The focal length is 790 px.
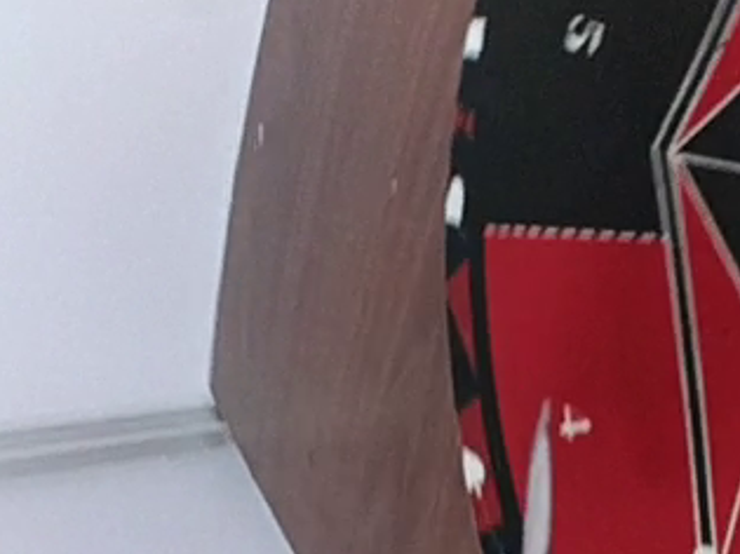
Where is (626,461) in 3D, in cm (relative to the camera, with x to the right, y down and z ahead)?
(7.0, 5.1, 20.6)

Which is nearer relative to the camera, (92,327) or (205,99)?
(205,99)

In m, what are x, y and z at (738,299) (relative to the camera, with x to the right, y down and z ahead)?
(0.087, 0.004, 0.172)

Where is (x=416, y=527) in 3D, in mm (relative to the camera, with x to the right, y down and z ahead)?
(18, 103, 315)

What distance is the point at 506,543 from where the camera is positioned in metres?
0.256

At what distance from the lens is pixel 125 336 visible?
54.3 cm

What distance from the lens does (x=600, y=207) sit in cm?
21.4

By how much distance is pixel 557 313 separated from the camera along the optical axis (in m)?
0.231

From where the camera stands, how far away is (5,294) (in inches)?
19.22

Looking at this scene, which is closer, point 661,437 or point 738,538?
point 738,538

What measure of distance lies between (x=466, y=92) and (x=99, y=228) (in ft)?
1.011

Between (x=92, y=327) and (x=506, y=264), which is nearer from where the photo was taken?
(x=506, y=264)

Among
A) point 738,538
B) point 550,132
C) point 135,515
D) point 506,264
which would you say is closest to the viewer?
point 738,538

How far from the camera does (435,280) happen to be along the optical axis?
0.295 metres

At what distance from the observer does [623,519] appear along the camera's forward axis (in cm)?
20.7

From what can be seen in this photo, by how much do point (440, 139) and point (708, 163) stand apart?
0.411ft

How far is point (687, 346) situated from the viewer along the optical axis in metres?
0.186

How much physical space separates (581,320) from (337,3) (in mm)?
217

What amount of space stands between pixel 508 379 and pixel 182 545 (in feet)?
1.091

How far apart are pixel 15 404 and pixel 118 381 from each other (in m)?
0.079

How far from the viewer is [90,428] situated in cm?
56.0

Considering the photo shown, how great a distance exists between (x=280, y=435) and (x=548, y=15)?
29.5cm

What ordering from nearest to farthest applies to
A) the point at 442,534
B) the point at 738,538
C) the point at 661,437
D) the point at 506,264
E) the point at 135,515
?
the point at 738,538 → the point at 661,437 → the point at 506,264 → the point at 442,534 → the point at 135,515
